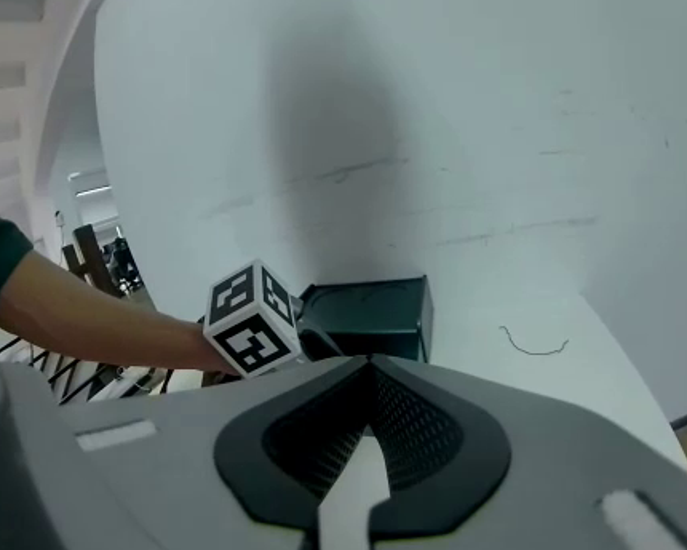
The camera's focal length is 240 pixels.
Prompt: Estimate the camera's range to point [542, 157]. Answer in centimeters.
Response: Roughly 25.8cm.

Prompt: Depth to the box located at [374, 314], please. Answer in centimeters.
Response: Roughly 37.5cm.

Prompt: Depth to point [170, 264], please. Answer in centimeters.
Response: Roughly 72.5cm.

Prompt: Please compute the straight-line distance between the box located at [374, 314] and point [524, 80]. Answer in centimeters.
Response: Roughly 42.3cm.

